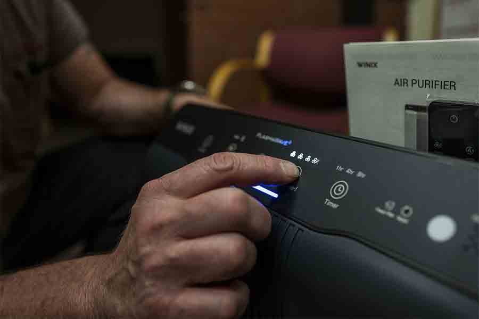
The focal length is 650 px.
What's the front-to-back distance from pixel 383,200 to pixel 90,69, relative to the camera? No need to be exact. Tell me briefly.
Answer: 0.9m farther.
What's the distance from my viewpoint to the maroon chair? No need to be exact. Tell me briefly.
Answer: About 2.5m.
Give an estimate of the distance between the chair cushion seen at 315,56 and the maroon chair seen at 300,76. No need to be exact. Tell me briefly.
Answer: Around 0.1m, point to point.
Give me the range from the camera to the chair cushion seen at 315,56. No need to be exact. Tell me briefly.
Answer: Approximately 2.5m.
